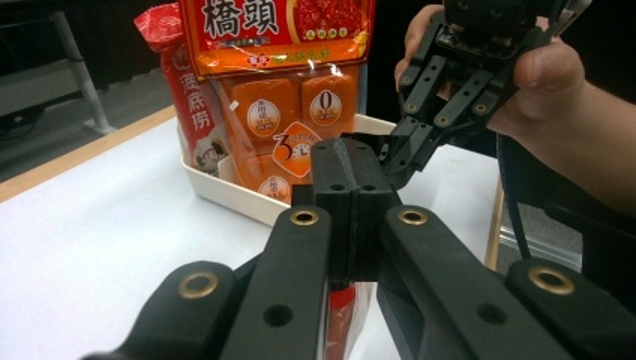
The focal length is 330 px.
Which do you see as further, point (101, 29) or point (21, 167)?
point (101, 29)

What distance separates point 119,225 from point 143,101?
2.008m

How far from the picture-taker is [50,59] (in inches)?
69.80

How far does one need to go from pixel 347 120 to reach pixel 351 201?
0.927 feet

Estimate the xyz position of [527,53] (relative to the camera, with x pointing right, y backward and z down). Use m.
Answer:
(0.121, -0.187, -0.074)

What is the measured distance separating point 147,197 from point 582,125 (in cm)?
44.7

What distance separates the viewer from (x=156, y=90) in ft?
7.261

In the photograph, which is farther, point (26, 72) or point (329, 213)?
point (26, 72)

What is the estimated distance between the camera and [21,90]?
1.418m

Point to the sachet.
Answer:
[341, 311]

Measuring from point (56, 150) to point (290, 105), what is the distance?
180.0cm

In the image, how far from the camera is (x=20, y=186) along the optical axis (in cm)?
41.7

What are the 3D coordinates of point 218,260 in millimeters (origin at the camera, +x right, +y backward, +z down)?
(-100, -326, 80)

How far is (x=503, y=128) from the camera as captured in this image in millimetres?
271

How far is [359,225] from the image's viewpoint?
0.283ft

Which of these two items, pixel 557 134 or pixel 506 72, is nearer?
pixel 506 72

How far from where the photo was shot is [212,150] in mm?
364

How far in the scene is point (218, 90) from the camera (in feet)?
0.992
